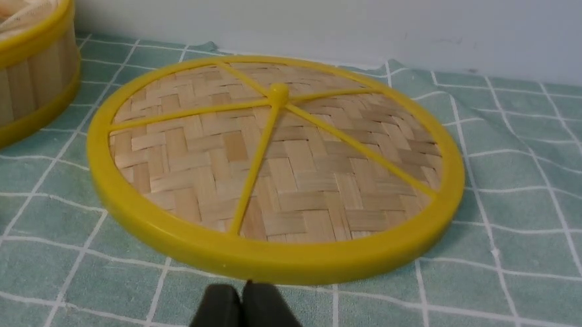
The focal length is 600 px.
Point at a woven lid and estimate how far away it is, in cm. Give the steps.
Position in the image: (269, 148)
Opposite edges: (110, 132), (442, 172)
Size in the image = √((442 - 110)² + (172 - 132)²) = 334 px
True size ≈ 20.8 cm
Depth = focal length · true size / size in the image = 600 · 20.8 / 334 = 37.4 cm
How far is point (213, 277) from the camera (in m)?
0.308
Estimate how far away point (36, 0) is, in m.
0.502
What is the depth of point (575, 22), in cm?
49.9
